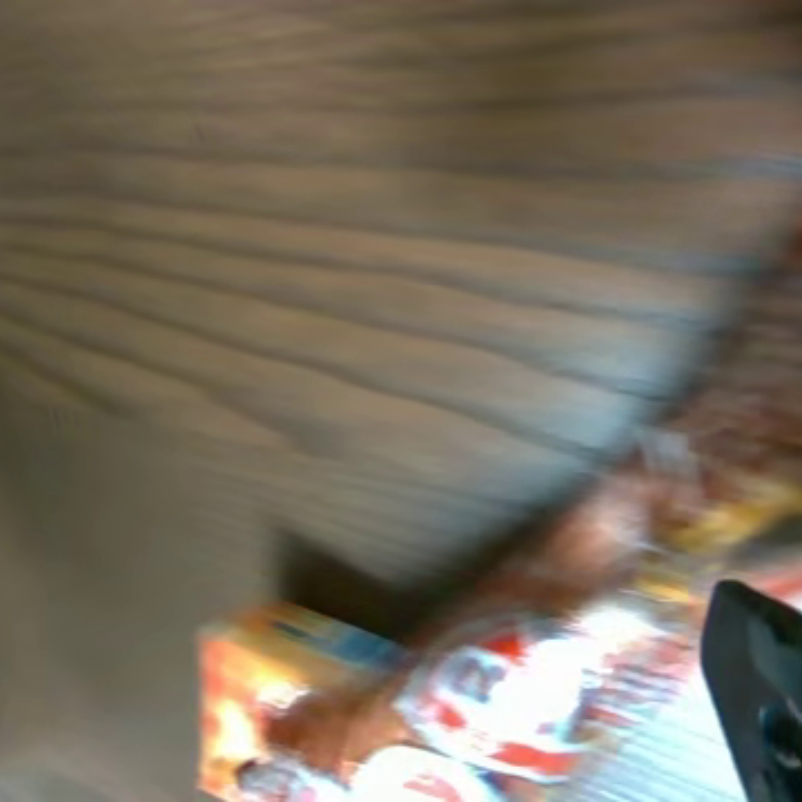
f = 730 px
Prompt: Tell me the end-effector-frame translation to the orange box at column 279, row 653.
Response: left: 1.1 cm, down: 5.9 cm, forward: 6.3 cm

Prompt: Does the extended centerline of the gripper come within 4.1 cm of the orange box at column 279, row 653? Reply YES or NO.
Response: NO

